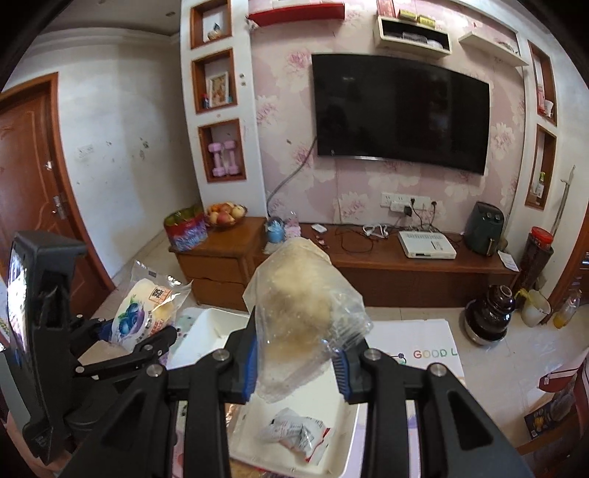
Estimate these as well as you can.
In the real scene, the spot at pixel (102, 250) and the spot at pixel (146, 332) are separated by 2102 millimetres, point to point.
Subtracting the depth of the spot at pixel (324, 332) from that of the spot at pixel (102, 250) gives 1404 millimetres.
The depth of the spot at pixel (204, 158) is 1249 millimetres.
